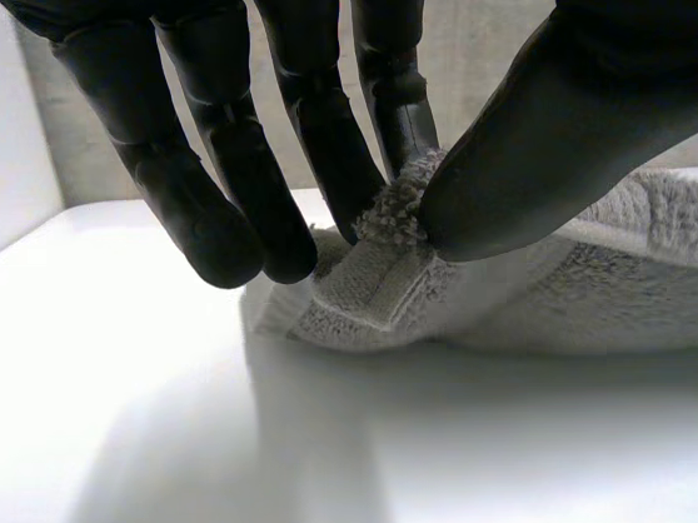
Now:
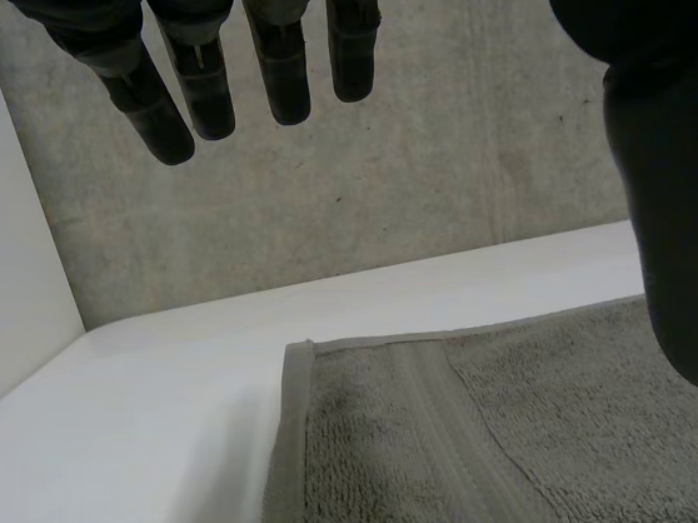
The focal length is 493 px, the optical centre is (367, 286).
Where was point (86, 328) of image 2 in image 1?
[66, 205]
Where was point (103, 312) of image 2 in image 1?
[82, 192]
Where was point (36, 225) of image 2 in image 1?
[24, 99]
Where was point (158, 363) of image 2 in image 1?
[144, 238]
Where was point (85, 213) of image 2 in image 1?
[72, 94]
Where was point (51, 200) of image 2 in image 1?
[38, 77]
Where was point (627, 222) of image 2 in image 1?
hidden
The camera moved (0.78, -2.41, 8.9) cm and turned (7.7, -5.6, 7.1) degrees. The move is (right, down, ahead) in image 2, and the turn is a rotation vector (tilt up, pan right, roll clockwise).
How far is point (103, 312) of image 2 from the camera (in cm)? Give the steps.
In image 1: (82, 192)
Lens distortion: small
With the camera's turn undone = (82, 192) rotated by (-7.7, 5.6, -7.1) degrees = (141, 293)
Disparity in x = 141 - 103 = 38 px
Pixels from centre = 141 - 367 = -226 px
Depth = (focal length * move right - pixels from centre * move ahead) / disparity = (493 * 0.78 - (-226) * 8.9) / 38 = (384.54 - (-2011.4)) / 38 = 2395.94 / 38 = 63.1 cm
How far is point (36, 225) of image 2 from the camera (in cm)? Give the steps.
In image 1: (24, 99)
Lens distortion: small
With the camera's turn undone = (24, 99) rotated by (-7.7, 5.6, -7.1) degrees = (87, 216)
Disparity in x = 87 - 36 = 51 px
Pixels from centre = 87 - 367 = -280 px
Depth = (focal length * move right - pixels from centre * move ahead) / disparity = (493 * 0.78 - (-280) * 8.9) / 51 = (384.54 - (-2492)) / 51 = 2876.54 / 51 = 56.4 cm
